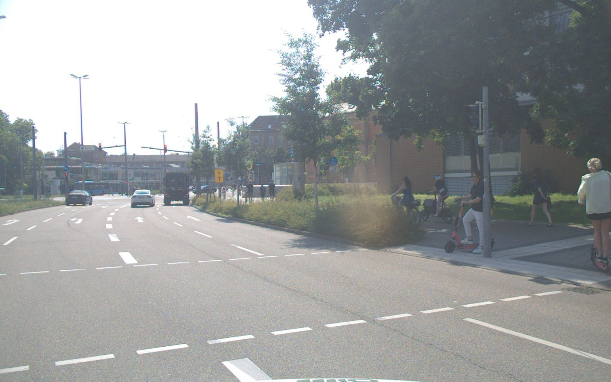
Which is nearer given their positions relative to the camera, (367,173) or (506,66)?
(506,66)

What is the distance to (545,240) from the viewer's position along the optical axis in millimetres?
12842

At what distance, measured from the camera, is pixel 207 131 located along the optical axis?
134 ft

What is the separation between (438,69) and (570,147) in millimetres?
4875

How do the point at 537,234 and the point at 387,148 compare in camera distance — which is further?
the point at 387,148

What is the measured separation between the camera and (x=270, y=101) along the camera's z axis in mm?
19143

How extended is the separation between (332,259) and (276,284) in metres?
3.13

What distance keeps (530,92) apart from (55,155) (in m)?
50.5

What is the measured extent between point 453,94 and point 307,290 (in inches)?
526

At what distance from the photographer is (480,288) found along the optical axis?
805cm

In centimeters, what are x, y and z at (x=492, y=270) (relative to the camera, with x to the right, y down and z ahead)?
(348, 150, 982)

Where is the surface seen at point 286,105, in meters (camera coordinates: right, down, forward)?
(-0.81, -2.69, 17.61)

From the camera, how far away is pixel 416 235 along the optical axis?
47.2ft

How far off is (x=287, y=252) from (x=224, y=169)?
23250 mm

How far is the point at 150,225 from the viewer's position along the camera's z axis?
2332cm

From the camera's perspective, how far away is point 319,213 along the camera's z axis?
17.0 metres

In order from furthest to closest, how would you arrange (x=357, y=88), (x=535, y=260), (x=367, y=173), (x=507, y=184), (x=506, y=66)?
1. (x=367, y=173)
2. (x=507, y=184)
3. (x=357, y=88)
4. (x=506, y=66)
5. (x=535, y=260)

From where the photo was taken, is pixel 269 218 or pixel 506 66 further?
pixel 269 218

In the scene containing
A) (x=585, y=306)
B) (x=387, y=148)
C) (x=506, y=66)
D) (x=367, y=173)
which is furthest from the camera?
(x=367, y=173)

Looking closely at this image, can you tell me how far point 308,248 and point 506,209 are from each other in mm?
10023

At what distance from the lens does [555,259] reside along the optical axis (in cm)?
1041

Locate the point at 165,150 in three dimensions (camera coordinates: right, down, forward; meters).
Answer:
(-16.43, -4.02, 58.33)

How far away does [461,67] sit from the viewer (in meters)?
16.5
